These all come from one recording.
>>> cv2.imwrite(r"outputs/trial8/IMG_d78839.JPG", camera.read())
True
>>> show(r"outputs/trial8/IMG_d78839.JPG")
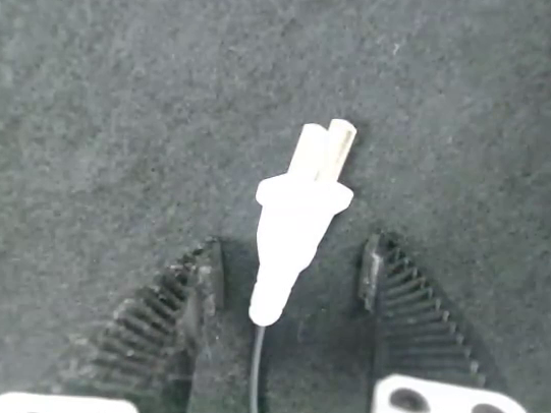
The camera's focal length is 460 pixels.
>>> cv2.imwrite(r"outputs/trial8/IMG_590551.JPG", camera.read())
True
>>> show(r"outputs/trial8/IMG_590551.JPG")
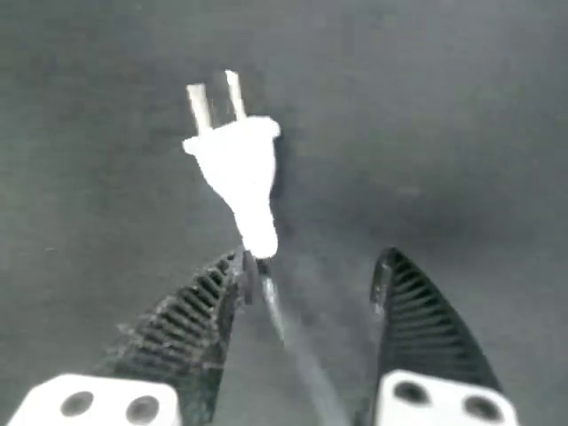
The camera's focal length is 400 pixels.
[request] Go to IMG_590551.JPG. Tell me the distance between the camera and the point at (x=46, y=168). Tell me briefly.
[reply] Roughly 5.2 inches.
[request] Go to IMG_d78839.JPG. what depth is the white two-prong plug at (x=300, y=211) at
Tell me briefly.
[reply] 4.0 inches or so.
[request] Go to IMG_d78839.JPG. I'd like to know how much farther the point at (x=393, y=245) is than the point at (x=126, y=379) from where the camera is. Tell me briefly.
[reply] 1.3 inches behind.
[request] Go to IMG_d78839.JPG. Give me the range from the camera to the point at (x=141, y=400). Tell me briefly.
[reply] About 3.1 inches.
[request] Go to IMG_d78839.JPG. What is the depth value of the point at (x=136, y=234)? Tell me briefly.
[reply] 4.7 inches, roughly.
